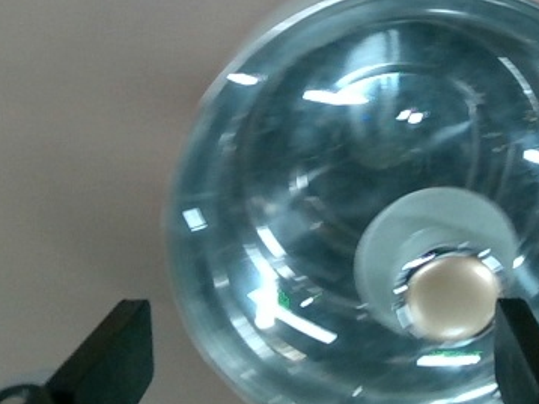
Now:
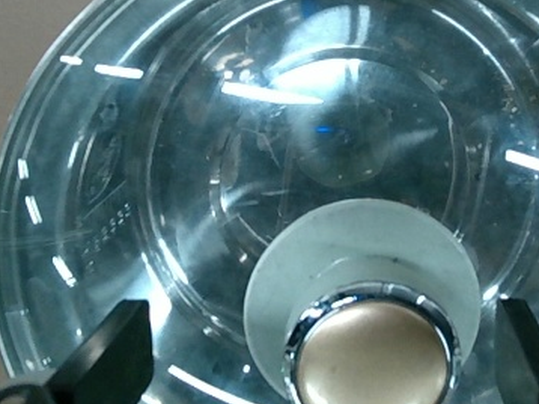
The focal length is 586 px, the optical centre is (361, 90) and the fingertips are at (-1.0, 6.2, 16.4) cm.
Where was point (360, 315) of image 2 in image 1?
[447, 264]
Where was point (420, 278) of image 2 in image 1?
[482, 242]
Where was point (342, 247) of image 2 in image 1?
[429, 220]
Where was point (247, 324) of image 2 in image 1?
[364, 272]
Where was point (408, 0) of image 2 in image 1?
[456, 31]
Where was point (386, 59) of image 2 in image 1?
[432, 73]
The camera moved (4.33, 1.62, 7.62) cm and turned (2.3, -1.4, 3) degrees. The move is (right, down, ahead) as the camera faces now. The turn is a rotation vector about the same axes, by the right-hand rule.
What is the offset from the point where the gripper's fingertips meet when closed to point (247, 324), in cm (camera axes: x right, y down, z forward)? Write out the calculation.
In image 1: (364, 272)
Lens distortion: small
Corrected for the turn = (364, 272) rotated by (-2.3, 1.4, -3) degrees = (389, 297)
Shift in x = 389 − 247 = 142 px
Pixels from centre = 389 − 361 = 28 px
Depth = (focal length × move right − pixels from centre × move ahead) ÷ shift = (586 × 4.33 − 28 × 7.62) ÷ 142 = (2537.38 − 213.36) ÷ 142 = 2324.02 ÷ 142 = 16.4 cm
Right of the camera = (x − centre x) × depth ÷ focal length = (247 − 361) × 16.4 ÷ 586 = -3.2 cm
Down from the camera = (y − centre y) × depth ÷ focal length = (324 − 90) × 16.4 ÷ 586 = 6.5 cm
Offset = (right, down, depth) − fingertips = (-3.2, 6.5, 16.4) − (-1.0, 6.2, 16.4) = (-2.2, 0.3, 0.0) cm
Would closing now pinch that exact spot? maybe
